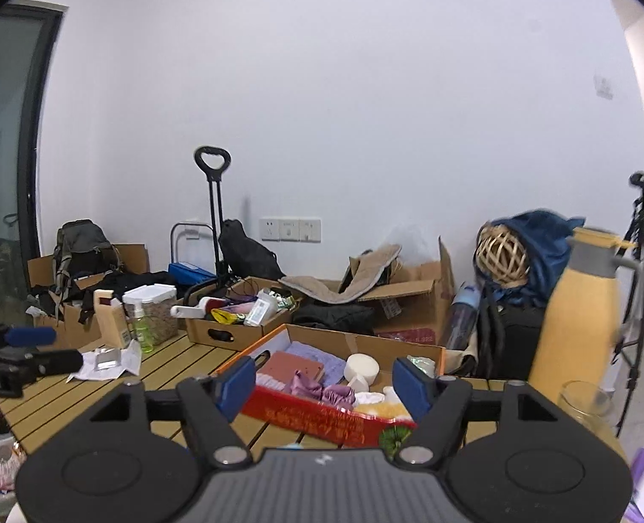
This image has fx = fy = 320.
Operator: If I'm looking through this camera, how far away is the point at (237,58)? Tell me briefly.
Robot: Around 1151 millimeters.
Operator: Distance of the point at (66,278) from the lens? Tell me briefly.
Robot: Roughly 1142 millimeters.
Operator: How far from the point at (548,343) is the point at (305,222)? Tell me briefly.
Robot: Roughly 954 millimeters.
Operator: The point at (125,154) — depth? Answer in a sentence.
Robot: The point at (125,154) sits about 1433 millimeters away.
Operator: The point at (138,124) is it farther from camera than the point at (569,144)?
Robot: Yes
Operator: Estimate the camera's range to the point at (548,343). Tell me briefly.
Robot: Close to 384 millimeters.
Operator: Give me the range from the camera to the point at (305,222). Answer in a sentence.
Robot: I'd estimate 1202 millimeters.
